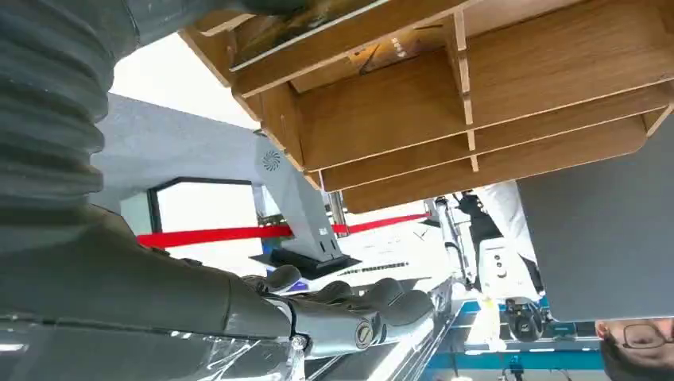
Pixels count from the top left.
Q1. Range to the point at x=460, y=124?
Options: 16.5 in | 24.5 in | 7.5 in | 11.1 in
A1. 7.5 in

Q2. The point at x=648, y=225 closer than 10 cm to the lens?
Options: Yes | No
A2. No

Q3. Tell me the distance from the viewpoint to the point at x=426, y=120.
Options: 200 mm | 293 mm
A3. 200 mm

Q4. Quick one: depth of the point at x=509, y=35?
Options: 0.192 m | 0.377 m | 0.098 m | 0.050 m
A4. 0.192 m

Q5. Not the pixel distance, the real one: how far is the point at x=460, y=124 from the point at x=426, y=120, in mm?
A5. 19 mm

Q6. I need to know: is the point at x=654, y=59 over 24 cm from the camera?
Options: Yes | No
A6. No

